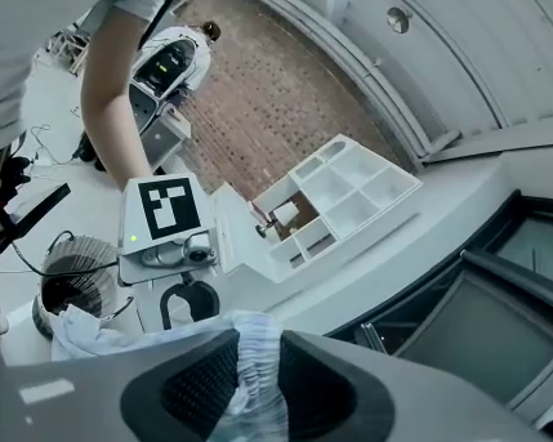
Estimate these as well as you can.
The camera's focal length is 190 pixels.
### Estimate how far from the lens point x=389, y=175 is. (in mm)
1302 mm.

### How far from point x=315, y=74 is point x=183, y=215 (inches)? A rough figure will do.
94 in.

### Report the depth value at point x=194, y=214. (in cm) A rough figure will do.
18 cm.

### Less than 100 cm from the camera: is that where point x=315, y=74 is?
No.

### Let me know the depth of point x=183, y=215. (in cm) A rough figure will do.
18 cm.

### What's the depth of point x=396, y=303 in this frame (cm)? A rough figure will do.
102 cm.

